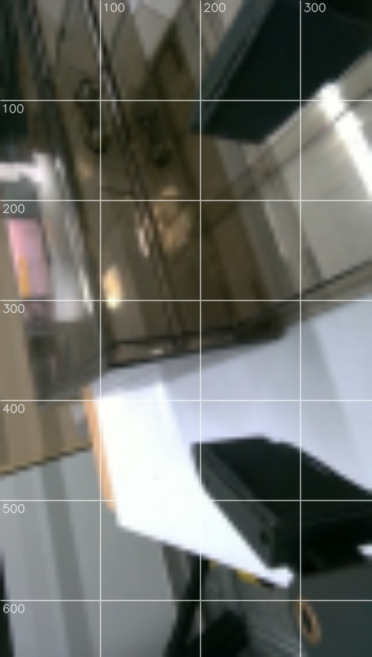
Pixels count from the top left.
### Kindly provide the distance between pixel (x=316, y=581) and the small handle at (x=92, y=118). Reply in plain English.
Roughly 0.184m.

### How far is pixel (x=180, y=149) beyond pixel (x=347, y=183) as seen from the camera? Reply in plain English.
Roughly 0.041m.

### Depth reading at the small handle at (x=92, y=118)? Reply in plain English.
Roughly 0.156m from the viewpoint.

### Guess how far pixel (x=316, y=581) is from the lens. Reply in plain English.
Depth: 0.053m.

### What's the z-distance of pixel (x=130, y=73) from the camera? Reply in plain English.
Close to 0.189m.

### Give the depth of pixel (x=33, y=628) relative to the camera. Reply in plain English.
Looks like 1.043m.

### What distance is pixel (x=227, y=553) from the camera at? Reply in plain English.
Approximately 0.238m.

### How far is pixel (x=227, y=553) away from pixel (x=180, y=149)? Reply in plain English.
Close to 0.270m.

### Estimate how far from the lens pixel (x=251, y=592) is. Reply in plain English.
Approximately 1.093m.

